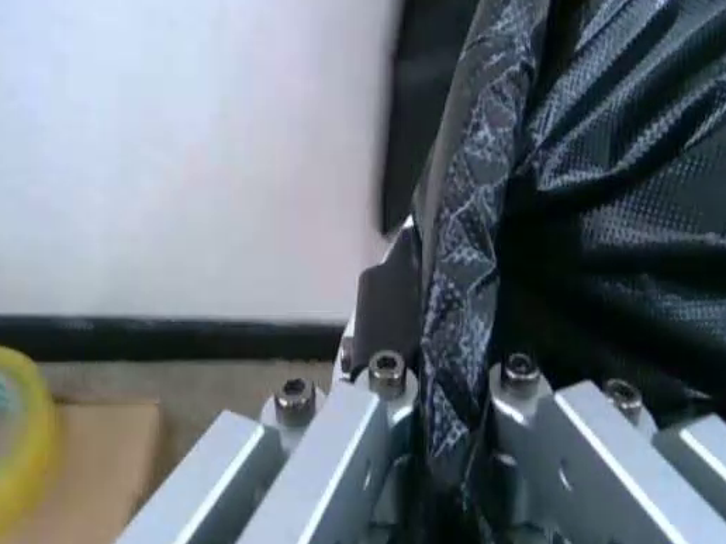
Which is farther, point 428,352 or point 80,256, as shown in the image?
point 80,256

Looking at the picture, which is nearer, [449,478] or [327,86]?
[449,478]

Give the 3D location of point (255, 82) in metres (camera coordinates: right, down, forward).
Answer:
(-0.085, -0.114, 0.366)

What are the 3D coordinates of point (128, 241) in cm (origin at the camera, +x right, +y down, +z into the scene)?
(-22.3, -2.3, 44.5)

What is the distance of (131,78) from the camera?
14.00 inches

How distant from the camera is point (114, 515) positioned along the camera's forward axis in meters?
0.390

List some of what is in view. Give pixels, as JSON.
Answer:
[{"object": "garbage bag", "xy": [600, 130]}]

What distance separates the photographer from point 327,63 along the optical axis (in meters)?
0.362

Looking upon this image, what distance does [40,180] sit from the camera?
1.310ft

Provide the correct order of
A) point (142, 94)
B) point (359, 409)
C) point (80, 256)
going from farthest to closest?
point (80, 256), point (142, 94), point (359, 409)

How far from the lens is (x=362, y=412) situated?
0.256 feet

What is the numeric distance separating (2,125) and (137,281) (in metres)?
0.152

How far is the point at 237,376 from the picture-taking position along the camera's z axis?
53.9 cm

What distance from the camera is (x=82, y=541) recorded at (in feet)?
1.228

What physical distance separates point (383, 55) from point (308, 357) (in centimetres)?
29.3

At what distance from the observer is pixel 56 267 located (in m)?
0.455

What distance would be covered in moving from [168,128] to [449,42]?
23.4 centimetres

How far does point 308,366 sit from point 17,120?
33.1cm
